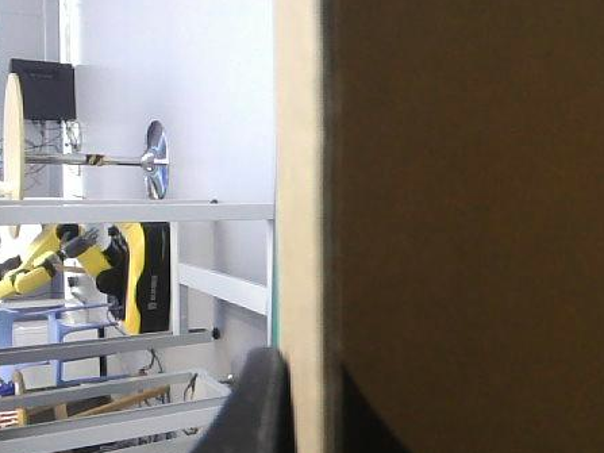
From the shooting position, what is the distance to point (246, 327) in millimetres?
2658

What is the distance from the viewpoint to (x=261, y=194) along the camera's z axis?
7.715 ft

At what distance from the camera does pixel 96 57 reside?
14.468 ft

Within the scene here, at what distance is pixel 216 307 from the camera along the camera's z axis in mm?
2918

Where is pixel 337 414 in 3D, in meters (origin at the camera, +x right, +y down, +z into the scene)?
(0.005, 0.025, 0.090)

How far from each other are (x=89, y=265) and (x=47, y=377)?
1.089 m

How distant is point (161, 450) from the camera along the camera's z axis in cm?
245.6

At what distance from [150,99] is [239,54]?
3.658 feet

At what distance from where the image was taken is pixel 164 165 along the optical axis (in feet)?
10.795

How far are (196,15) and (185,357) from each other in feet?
5.260

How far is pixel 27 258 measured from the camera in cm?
355.2

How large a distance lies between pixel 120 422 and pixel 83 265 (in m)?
1.447

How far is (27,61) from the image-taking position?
15.888ft

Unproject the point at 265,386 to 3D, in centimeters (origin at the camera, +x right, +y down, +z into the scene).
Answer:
(-0.5, 2.4, 9.9)

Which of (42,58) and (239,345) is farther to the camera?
(42,58)

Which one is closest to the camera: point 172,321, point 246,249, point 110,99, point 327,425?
point 327,425

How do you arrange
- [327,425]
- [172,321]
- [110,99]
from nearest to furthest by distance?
[327,425], [172,321], [110,99]

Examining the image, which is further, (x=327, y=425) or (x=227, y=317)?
(x=227, y=317)

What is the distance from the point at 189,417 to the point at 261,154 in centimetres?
92.3

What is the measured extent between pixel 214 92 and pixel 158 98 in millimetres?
732

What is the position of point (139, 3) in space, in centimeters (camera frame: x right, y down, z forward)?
(-85.7, -118.1, 352.5)

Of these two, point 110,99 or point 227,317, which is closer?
point 227,317

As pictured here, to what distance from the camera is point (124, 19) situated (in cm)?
376.9
